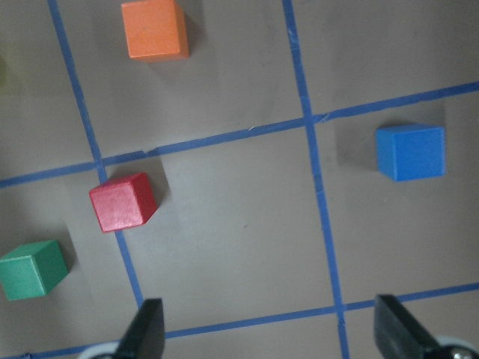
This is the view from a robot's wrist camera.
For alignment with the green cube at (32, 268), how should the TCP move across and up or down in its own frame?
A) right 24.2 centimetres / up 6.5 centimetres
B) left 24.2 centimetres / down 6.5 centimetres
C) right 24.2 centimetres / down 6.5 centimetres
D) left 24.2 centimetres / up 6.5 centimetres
B
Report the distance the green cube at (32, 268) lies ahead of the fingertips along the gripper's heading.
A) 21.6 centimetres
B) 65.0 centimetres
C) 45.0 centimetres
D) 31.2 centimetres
A
